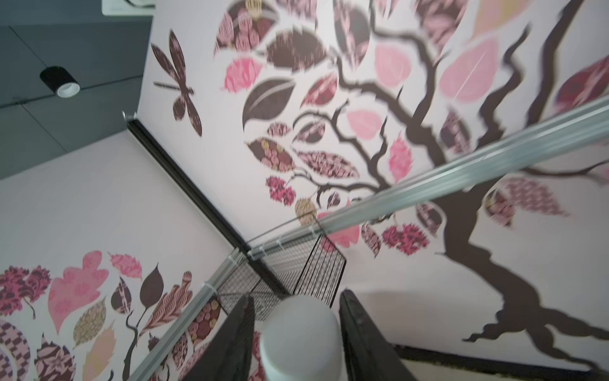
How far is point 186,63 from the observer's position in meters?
0.450

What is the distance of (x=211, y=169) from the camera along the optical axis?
60.3 cm

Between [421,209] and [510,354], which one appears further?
[510,354]

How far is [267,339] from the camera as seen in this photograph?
0.072 m

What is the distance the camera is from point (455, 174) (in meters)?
0.288

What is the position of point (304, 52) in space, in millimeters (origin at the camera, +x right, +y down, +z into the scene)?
(14, -186, 331)

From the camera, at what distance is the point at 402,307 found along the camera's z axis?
534mm

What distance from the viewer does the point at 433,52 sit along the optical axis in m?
0.263

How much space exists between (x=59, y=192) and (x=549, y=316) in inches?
40.51

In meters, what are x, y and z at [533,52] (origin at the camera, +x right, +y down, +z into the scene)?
(0.254, -0.128, 0.227)

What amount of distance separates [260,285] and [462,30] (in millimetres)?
749

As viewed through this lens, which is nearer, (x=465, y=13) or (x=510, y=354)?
(x=465, y=13)

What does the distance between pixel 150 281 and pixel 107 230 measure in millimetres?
161

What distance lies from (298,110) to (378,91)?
0.455ft

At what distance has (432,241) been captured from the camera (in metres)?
0.408

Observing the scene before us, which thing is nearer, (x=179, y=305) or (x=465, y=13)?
(x=465, y=13)

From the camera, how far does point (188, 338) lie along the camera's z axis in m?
0.561

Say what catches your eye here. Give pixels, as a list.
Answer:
- wire basket (297, 274)
